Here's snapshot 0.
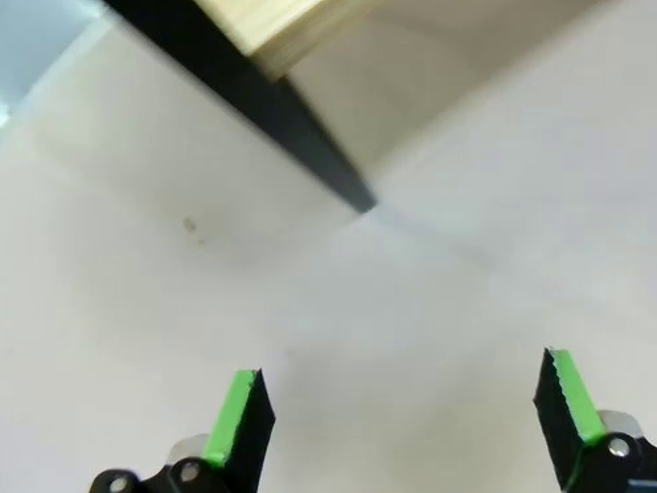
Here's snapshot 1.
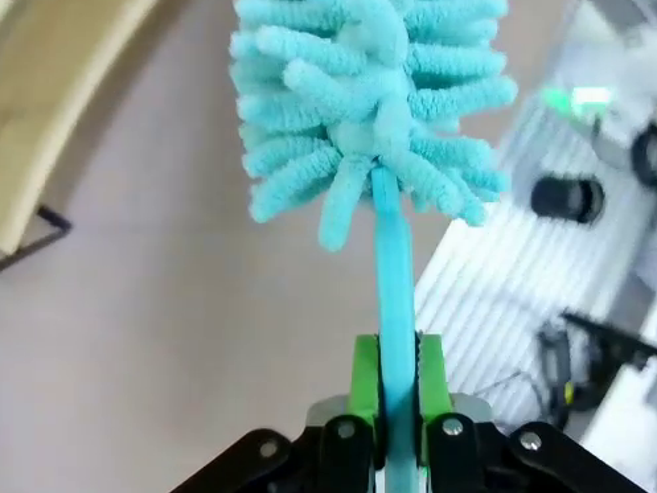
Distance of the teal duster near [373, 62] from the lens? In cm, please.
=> I'd say 12.0 centimeters.
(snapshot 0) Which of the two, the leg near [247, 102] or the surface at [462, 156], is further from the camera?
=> That's the surface at [462, 156].
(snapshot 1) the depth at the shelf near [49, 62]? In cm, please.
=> Approximately 29.5 centimeters.
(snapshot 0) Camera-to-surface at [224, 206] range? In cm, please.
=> 27.3 centimeters or so.
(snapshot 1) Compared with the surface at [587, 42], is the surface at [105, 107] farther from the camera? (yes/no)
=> No.
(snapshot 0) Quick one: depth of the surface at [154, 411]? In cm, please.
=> 27.5 centimeters.
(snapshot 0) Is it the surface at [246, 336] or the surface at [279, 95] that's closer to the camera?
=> It's the surface at [279, 95].
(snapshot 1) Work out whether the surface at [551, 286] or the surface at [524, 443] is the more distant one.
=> The surface at [551, 286] is further.
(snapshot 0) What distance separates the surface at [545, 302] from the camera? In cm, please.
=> That's 22.8 centimeters.
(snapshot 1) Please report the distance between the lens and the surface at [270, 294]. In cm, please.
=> Approximately 52.9 centimeters.
